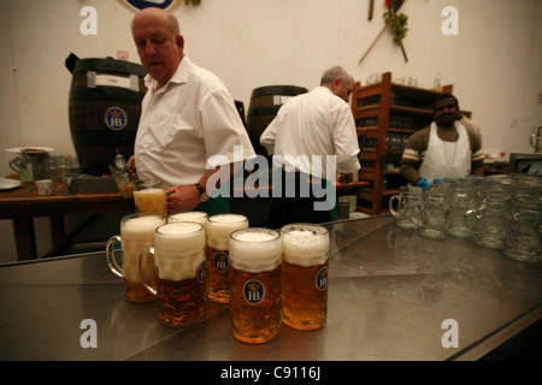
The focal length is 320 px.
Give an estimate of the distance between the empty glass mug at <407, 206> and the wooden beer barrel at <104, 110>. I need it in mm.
It comes to 1490 mm.
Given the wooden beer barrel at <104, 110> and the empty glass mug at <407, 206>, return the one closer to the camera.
The empty glass mug is the nearer one.
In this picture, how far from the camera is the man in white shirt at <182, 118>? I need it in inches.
Maybe 50.8 in.
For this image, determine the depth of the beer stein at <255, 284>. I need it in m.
Approximately 0.636 m.
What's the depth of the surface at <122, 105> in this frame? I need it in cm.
Estimated at 165.0 cm.
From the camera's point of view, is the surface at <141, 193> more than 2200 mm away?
no
